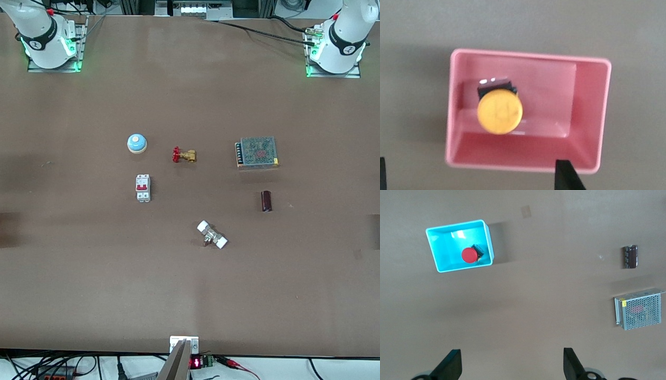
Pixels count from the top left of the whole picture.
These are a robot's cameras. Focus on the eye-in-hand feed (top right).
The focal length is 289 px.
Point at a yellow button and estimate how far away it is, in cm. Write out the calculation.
Position in the image: (499, 114)
Endpoints: (477, 106), (522, 106)
Size in pixels = 522 - 477 = 45 px
True size ≈ 3.8 cm
Distance from the camera = focal length · true size / size in pixels = 289 · 3.8 / 45 = 24.4 cm
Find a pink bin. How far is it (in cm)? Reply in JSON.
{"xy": [588, 106], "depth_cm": 29.0}
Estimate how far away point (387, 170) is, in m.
0.331
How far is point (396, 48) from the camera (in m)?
0.318
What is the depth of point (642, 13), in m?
0.325
